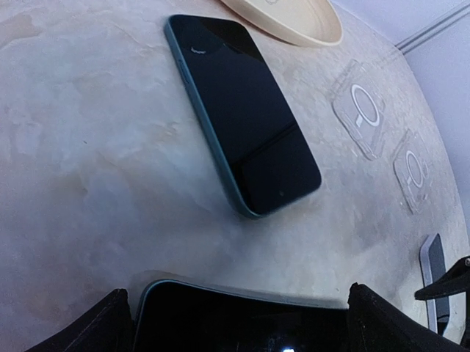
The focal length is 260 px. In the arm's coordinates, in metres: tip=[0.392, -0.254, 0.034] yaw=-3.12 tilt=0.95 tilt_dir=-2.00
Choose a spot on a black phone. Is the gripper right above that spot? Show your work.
Black phone: pixel (181, 317)
Where the gripper would land: (213, 299)
Gap right in the image ≈ -0.016 m
Gap up in the image ≈ -0.008 m
Image right, in the arm's axes = (cos(yaw), sin(yaw)) = (cos(-3.12), sin(-3.12)) = (-1.000, -0.022)
Image up, in the arm's axes = (-sin(yaw), cos(yaw)) = (0.022, -1.000)
Move = gap right * image right + gap up * image up = -0.016 * (-1.000, -0.022) + (-0.008) * (0.022, -1.000) = (0.016, 0.008) m
Target = tip + move = (0.392, -0.254) + (0.016, 0.008) = (0.408, -0.246) m
Distance to move = sqrt(0.016^2 + 0.008^2) = 0.018 m
Lined up (within 0.02 m)? 0.018 < 0.02, so yes
